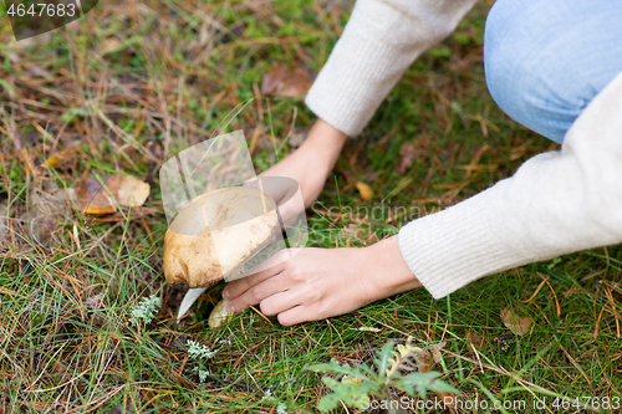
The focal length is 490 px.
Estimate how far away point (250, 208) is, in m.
0.450
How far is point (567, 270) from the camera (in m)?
0.550
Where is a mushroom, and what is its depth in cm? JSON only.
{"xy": [218, 235], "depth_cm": 43.8}
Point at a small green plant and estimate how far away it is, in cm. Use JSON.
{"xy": [380, 378], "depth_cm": 38.0}
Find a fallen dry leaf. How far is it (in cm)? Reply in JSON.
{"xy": [111, 194], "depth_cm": 55.8}
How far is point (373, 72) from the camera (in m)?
0.550
